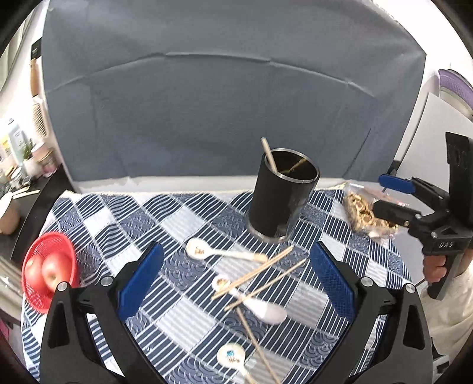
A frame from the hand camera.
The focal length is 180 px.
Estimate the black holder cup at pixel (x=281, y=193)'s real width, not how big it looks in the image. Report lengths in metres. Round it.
0.09 metres
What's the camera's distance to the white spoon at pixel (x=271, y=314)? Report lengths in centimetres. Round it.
23 centimetres
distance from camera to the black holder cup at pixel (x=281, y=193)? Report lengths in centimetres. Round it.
28 centimetres
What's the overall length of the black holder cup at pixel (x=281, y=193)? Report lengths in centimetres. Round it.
19 centimetres
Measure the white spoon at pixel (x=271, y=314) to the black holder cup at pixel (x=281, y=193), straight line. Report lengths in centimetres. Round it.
19 centimetres
